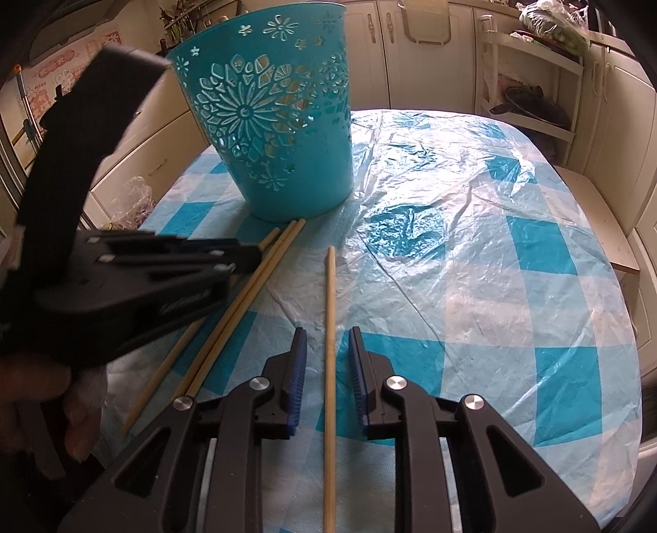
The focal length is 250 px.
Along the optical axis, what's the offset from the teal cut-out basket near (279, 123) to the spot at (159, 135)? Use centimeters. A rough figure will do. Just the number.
83
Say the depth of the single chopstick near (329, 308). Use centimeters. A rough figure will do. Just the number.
15
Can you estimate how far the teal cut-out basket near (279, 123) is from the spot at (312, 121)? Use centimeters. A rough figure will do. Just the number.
2
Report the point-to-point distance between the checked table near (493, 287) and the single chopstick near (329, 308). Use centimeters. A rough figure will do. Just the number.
10
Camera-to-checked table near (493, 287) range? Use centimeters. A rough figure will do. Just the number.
14
